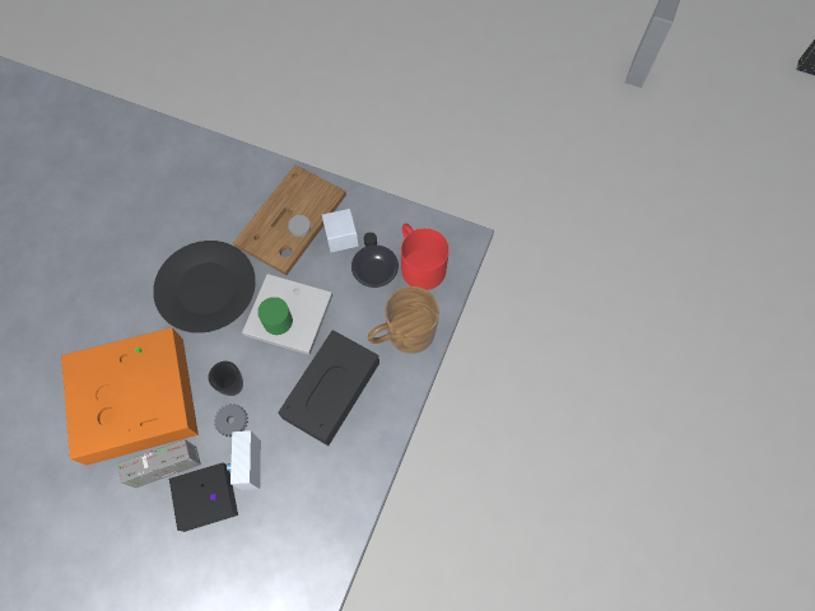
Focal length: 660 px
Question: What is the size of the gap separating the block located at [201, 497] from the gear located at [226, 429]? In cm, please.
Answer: About 4.4 centimetres.

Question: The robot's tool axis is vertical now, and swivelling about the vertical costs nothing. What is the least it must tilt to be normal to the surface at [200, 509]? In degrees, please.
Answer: About 0°.

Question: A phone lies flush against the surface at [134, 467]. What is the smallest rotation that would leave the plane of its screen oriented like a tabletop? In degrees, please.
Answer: About 0°.

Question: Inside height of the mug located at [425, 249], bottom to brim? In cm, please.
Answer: About 7.4 centimetres.

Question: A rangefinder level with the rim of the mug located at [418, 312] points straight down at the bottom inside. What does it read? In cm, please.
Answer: About 8.5 centimetres.

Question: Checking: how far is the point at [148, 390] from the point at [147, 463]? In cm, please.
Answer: About 11.4 centimetres.

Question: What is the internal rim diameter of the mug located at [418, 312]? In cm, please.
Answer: About 8.0 centimetres.

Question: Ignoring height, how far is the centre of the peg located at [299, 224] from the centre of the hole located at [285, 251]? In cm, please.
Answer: About 5.3 centimetres.

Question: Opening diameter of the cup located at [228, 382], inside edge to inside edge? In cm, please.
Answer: About 4.0 centimetres.

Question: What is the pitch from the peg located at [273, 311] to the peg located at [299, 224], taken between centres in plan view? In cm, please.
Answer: About 18.1 centimetres.

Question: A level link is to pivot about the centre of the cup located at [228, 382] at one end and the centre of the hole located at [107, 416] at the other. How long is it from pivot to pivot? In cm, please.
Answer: About 18.1 centimetres.

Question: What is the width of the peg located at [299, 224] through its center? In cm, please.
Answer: About 3.9 centimetres.

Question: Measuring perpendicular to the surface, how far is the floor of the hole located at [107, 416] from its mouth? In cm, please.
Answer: About 0.8 centimetres.

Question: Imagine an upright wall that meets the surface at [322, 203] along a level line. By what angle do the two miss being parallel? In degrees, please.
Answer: About 90°.

